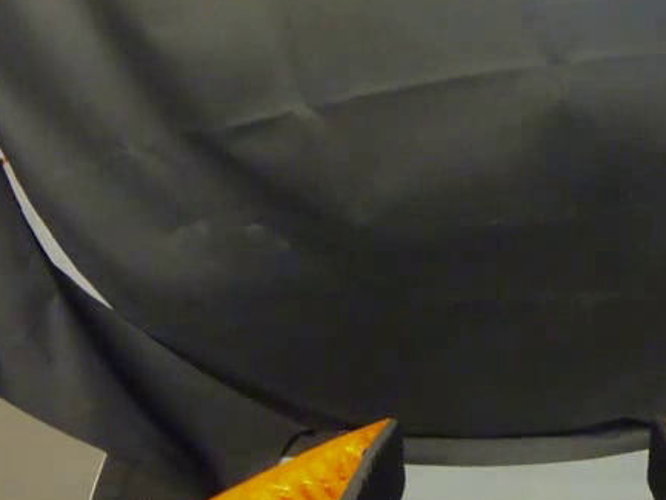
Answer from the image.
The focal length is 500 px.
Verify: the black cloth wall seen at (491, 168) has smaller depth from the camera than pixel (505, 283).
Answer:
yes
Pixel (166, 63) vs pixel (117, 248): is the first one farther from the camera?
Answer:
no
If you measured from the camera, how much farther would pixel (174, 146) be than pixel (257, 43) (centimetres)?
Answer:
13.2 centimeters
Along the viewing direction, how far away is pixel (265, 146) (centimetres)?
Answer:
67.7 centimeters
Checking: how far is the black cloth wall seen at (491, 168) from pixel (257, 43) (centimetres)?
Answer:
35.8 centimeters
